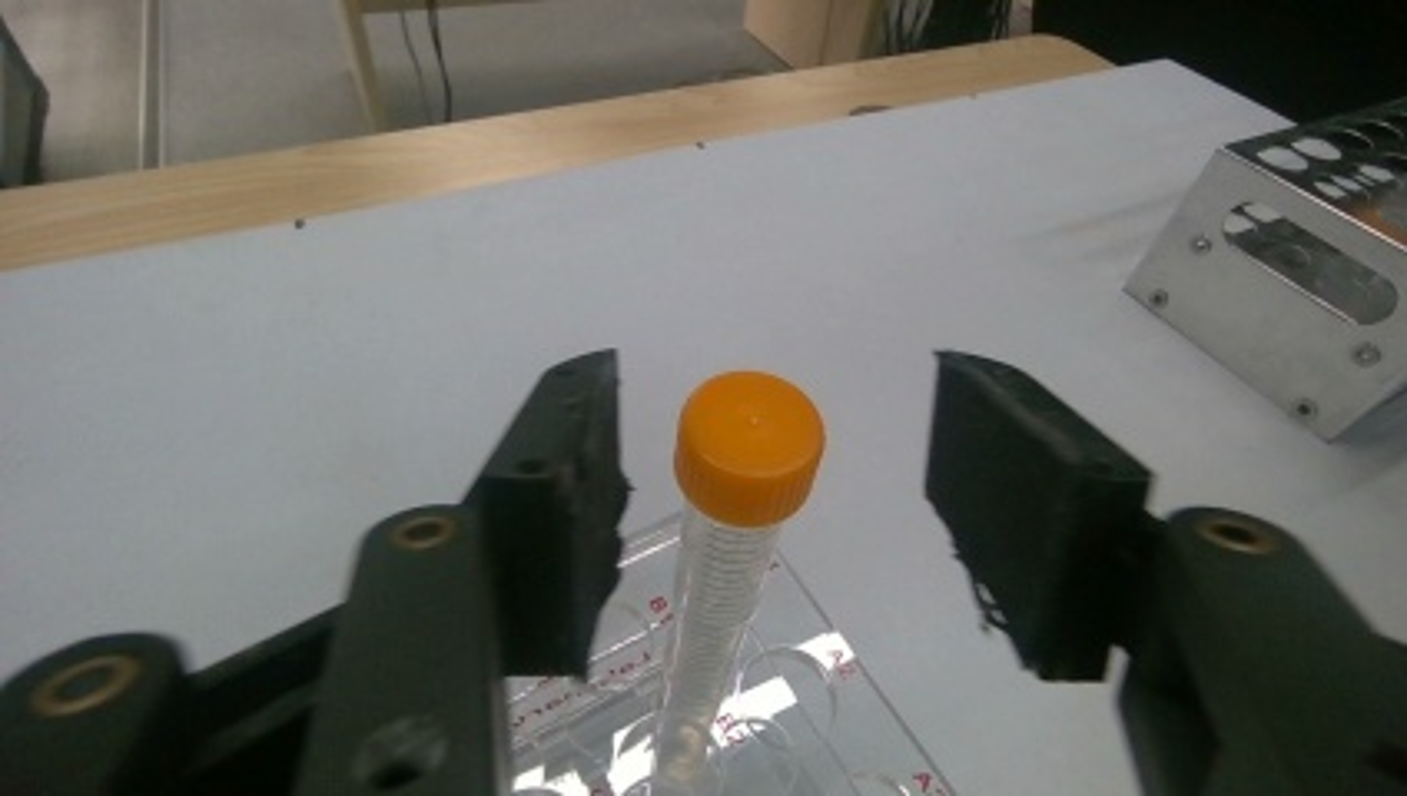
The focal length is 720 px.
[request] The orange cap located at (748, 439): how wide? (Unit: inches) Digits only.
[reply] 0.8
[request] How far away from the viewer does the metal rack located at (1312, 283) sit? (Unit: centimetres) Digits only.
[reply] 27.2
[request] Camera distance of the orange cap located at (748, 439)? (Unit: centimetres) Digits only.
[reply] 9.9
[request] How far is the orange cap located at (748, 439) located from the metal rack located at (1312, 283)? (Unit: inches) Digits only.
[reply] 11.4
